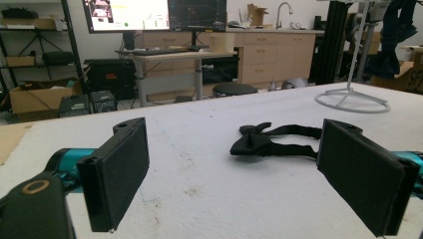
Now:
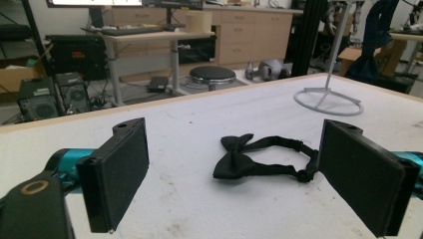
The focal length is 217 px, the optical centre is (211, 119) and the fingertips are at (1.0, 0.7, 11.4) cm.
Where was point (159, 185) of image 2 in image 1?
[178, 160]
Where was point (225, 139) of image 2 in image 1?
[243, 127]
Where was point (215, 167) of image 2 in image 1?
[233, 145]
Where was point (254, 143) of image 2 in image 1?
[272, 131]
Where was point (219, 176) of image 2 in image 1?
[236, 152]
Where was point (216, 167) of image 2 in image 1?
[234, 145]
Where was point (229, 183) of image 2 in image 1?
[246, 161]
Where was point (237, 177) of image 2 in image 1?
[254, 153]
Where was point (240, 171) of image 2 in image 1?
[256, 147]
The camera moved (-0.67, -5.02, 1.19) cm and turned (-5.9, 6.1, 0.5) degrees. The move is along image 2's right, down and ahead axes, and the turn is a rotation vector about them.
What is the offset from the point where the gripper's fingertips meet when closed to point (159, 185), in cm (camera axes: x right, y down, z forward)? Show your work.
Same point in image 1: (178, 160)
Lens distortion: small
With the camera's turn undone = (178, 160) rotated by (5.9, -6.1, -0.5) degrees = (155, 138)
Shift in y = 138 − 185 = -47 px
Pixels from centre = 138 − 119 = 19 px
Depth = (focal length × move down − pixels from centre × move ahead) / shift = (217 × (-5.02) − 19 × 1.19) / (-47) = (-1089.34 − 22.61) / (-47) = -1111.95 / (-47) = 23.7 cm
Right of the camera = (x − centre x) × depth / focal length = (159 − 211) × 23.7 / 217 = -5.7 cm
Down from the camera = (y − centre y) × depth / focal length = (185 − 119) × 23.7 / 217 = 7.2 cm
From the fingertips = (right, down, depth) − fingertips = (-5.7, 7.2, 23.7) − (1.0, 0.7, 11.4) = (-6.7, 6.5, 12.3) cm
Between the fingers? no
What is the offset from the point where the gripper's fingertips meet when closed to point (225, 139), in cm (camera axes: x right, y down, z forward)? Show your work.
Same point in image 1: (243, 127)
Lens distortion: small
With the camera's turn undone = (243, 127) rotated by (5.9, -6.1, -0.5) degrees = (220, 104)
Shift in y = 104 − 139 = -35 px
Pixels from centre = 104 − 119 = -15 px
Depth = (focal length × move down − pixels from centre × move ahead) / shift = (217 × (-5.02) − (-15) × 1.19) / (-35) = (-1089.34 − (-17.85)) / (-35) = -1071.49 / (-35) = 30.6 cm
Right of the camera = (x − centre x) × depth / focal length = (225 − 211) × 30.6 / 217 = 2.0 cm
Down from the camera = (y − centre y) × depth / focal length = (139 − 119) × 30.6 / 217 = 2.8 cm
From the fingertips = (right, down, depth) − fingertips = (2.0, 2.8, 30.6) − (1.0, 0.7, 11.4) = (1.0, 2.1, 19.2) cm
Between the fingers? no
